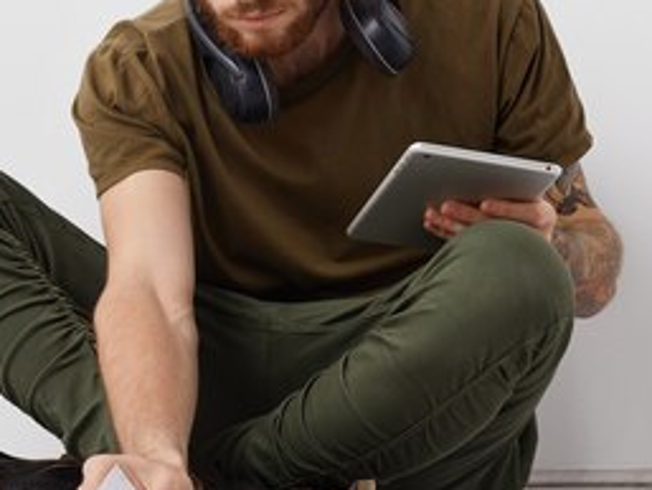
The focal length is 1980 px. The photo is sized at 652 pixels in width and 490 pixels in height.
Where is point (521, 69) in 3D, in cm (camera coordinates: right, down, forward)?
(23, -21, 234)

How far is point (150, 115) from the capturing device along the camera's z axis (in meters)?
2.30

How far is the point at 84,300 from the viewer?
2.46 meters

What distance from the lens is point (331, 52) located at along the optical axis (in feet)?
7.63

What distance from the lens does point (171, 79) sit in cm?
233

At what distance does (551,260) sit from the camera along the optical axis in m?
2.03

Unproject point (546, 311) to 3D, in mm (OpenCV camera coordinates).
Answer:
(223, 67, 2011)

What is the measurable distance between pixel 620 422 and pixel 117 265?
1090 millimetres

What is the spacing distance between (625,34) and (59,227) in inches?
37.4

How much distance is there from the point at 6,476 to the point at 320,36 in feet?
2.05

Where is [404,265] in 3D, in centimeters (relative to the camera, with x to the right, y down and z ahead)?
(9, 2, 236)

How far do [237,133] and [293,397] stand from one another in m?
0.35

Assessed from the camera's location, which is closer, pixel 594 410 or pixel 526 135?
pixel 526 135

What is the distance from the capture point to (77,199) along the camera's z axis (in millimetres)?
3002

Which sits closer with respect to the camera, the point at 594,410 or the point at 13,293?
the point at 13,293

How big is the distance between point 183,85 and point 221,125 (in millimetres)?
66

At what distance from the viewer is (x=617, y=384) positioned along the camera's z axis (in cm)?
299

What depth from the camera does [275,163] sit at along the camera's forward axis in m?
2.34

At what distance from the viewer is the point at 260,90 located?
223 centimetres

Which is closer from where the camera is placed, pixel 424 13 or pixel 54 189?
pixel 424 13

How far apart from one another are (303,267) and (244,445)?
10.4 inches
